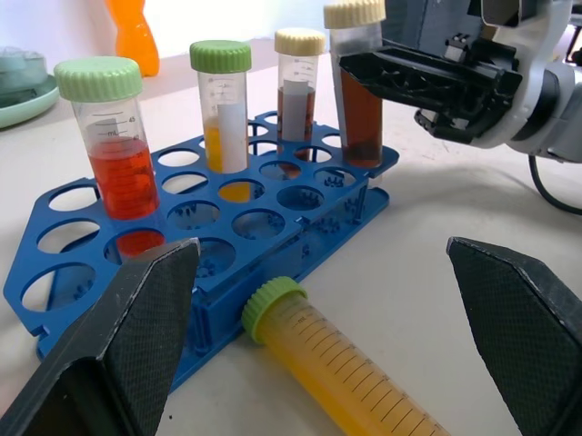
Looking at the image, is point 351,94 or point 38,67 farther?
point 38,67

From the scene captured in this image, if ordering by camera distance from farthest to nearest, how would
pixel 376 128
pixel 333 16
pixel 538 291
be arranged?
1. pixel 376 128
2. pixel 333 16
3. pixel 538 291

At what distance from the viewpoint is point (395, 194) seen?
29.8cm

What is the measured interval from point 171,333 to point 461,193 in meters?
0.28

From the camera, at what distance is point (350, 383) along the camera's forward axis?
15.1 centimetres

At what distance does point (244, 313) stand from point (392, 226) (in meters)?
0.13

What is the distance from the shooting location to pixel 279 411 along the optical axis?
0.504 ft

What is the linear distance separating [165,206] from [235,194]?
4.7 centimetres

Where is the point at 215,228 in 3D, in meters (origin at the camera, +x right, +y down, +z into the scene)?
(-0.040, 0.005, 0.191)

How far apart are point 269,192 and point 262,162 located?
4.1cm

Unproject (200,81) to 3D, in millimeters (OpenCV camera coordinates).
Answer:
(-53, -79, 207)

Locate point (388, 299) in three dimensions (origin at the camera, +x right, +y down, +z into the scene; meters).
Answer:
(0.056, 0.047, 0.207)

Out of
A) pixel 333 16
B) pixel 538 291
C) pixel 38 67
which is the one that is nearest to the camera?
pixel 538 291

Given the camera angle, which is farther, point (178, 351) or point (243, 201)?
point (243, 201)

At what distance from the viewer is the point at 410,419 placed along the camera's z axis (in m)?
0.14

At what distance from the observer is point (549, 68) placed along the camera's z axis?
0.23 metres

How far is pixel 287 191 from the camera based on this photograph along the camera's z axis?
23.1 cm

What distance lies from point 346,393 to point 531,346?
0.321 feet

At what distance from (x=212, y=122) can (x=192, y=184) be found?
0.150 ft

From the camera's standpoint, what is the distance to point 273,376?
16.8 cm

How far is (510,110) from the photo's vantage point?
0.21 meters

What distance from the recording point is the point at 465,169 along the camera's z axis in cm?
33.8
